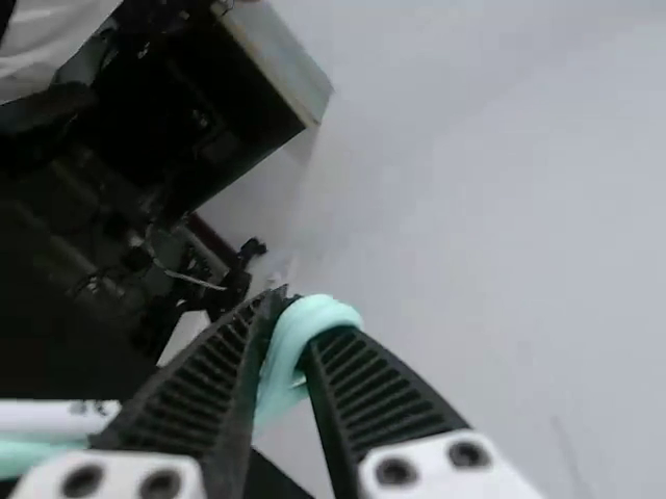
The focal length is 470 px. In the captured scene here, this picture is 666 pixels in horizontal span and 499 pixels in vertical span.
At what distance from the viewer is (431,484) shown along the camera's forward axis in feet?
0.24

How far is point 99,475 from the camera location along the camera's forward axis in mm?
71

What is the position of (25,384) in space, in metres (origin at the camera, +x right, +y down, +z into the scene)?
(-0.207, 0.096, 0.326)

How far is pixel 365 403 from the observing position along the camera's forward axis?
94 millimetres

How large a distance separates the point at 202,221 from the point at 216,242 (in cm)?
10.0

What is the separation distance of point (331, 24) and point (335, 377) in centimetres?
177.2

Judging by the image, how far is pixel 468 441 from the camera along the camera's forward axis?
0.08 meters

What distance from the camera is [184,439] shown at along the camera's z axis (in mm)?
84

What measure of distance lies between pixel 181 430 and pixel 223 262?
6.122ft

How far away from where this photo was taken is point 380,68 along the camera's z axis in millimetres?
1721

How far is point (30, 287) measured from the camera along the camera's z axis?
1.219ft

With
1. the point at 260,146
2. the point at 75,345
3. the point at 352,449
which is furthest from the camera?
the point at 260,146

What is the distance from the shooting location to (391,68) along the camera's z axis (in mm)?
1712

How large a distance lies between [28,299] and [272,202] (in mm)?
1434

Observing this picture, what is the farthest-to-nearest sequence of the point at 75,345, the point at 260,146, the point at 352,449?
the point at 260,146 > the point at 75,345 > the point at 352,449

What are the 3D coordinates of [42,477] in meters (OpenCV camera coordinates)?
(-0.042, 0.034, 0.069)

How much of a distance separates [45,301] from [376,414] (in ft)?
1.20

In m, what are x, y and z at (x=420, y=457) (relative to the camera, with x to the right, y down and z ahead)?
(0.015, 0.034, 0.076)

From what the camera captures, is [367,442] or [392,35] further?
[392,35]

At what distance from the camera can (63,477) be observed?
0.227ft

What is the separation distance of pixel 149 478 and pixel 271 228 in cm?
174.4

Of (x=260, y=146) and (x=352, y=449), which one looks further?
(x=260, y=146)

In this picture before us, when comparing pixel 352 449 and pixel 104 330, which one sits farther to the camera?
pixel 104 330
